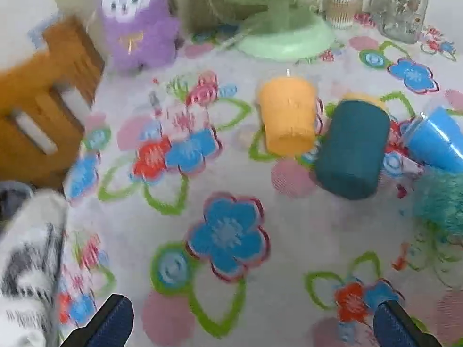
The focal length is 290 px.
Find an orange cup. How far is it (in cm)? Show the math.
Position in the image: (286, 101)
Edge pixels: (261, 116), (316, 116)
Span in the image = 316 - 261 = 55 px
Real span ≈ 6.0 cm
Distance = focal length * real span / span in the image = 290 * 6.0 / 55 = 31.6 cm
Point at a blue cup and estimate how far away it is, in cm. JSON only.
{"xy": [433, 137], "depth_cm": 25.8}
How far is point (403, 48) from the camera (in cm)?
40.5
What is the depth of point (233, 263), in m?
0.28
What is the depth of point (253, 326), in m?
0.25
